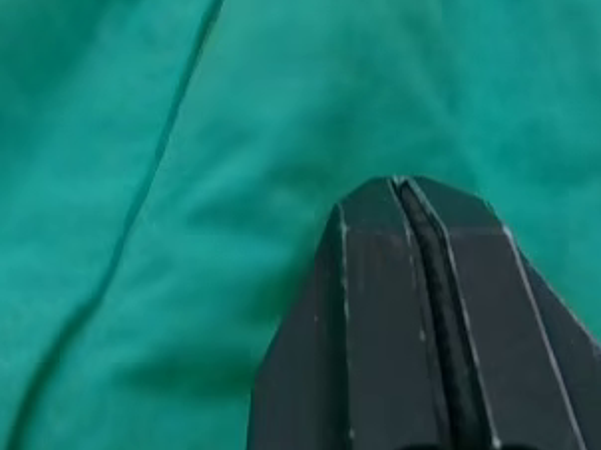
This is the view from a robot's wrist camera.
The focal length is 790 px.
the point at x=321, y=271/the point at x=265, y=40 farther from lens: point at x=265, y=40
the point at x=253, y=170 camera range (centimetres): 9
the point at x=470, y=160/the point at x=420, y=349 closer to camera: point at x=420, y=349
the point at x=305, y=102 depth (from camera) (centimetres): 10
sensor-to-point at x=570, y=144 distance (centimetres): 10
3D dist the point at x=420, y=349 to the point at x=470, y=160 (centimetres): 5
